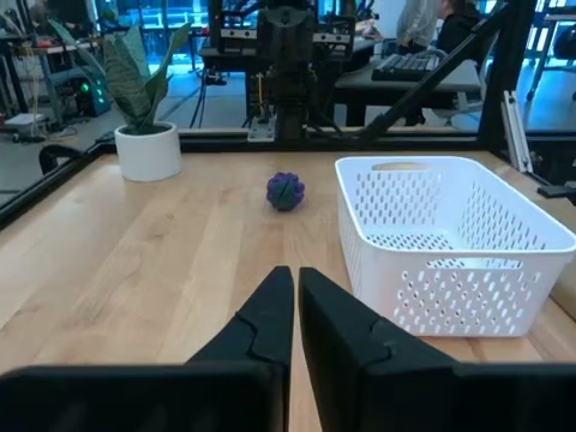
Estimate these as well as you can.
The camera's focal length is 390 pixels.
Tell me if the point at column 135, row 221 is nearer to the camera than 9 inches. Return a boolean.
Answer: False
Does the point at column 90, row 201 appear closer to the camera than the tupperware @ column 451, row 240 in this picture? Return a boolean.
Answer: False
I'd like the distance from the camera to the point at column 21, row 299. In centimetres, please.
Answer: 34.0 centimetres or so.
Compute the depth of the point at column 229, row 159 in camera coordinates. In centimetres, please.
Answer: It's about 69.8 centimetres away.
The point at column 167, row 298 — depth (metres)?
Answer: It's about 0.348 metres away.
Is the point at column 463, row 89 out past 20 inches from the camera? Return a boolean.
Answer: True
